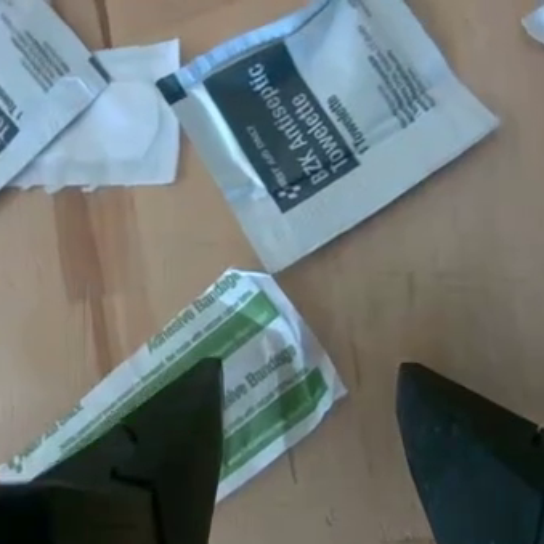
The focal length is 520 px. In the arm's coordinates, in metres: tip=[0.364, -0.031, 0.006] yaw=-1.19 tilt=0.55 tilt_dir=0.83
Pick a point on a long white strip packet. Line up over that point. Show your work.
Long white strip packet: at (241, 326)
Going straight down, the gripper lands at: (320, 384)
Offset right in the image: about -0.018 m
Offset up in the image: about 0.012 m
Image right, in the arm's axes = (cos(yaw), sin(yaw)) = (cos(-1.19), sin(-1.19)) = (0.372, -0.928)
Image up, in the arm's axes = (-sin(yaw), cos(yaw)) = (0.928, 0.372)
Move = offset right * image right + offset up * image up = -0.018 * (0.372, -0.928) + 0.012 * (0.928, 0.372) = (0.004, 0.021) m
New position = tip + move = (0.364, -0.031) + (0.004, 0.021) = (0.368, -0.010) m
Length of the move = sqrt(0.004^2 + 0.021^2) = 0.021 m
Lined up before the move (within 0.02 m)? 0.021 >= 0.02, so no
